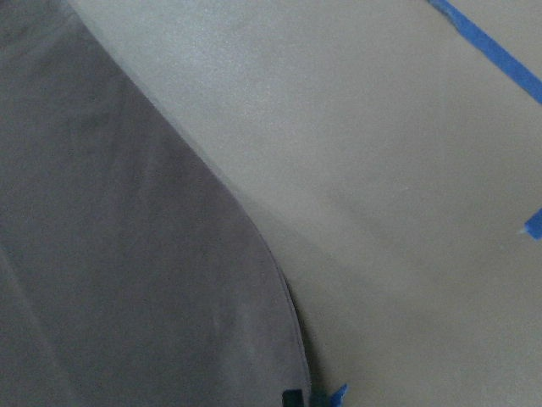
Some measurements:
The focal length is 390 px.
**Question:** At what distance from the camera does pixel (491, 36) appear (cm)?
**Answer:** 22 centimetres or so.

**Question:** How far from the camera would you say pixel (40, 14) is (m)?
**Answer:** Looks like 0.26 metres.

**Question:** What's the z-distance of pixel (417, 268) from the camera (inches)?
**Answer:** It's roughly 8 inches from the lens.

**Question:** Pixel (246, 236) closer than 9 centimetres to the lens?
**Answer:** Nope.

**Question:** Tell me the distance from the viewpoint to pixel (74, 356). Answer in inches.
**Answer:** Around 8 inches.

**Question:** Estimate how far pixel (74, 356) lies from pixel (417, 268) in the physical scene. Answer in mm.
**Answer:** Straight line: 190 millimetres.

